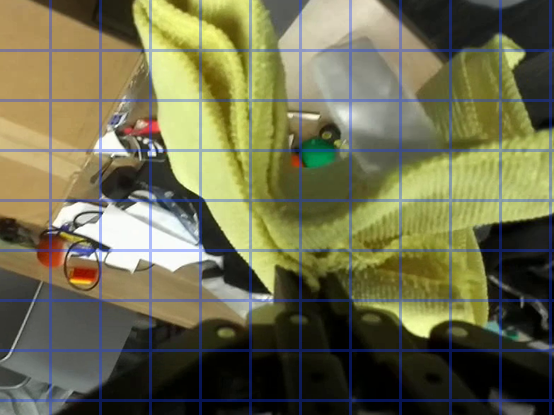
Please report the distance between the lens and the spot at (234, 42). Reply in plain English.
Seen from the camera, the spot at (234, 42) lies at a depth of 153 mm.
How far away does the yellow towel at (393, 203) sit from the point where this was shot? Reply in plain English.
The distance between the camera and the yellow towel at (393, 203) comes out to 153 mm.
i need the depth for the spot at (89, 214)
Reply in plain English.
The spot at (89, 214) appears at a camera distance of 1113 mm.
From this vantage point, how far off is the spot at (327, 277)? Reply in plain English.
Looking through the camera, the spot at (327, 277) is about 157 mm away.
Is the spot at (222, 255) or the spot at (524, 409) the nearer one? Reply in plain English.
Between the spot at (222, 255) and the spot at (524, 409), the lens is nearest to the spot at (524, 409).
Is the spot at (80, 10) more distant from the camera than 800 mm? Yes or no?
No.
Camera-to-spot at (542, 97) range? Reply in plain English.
In this image, the depth of the spot at (542, 97) is roughly 1810 mm.
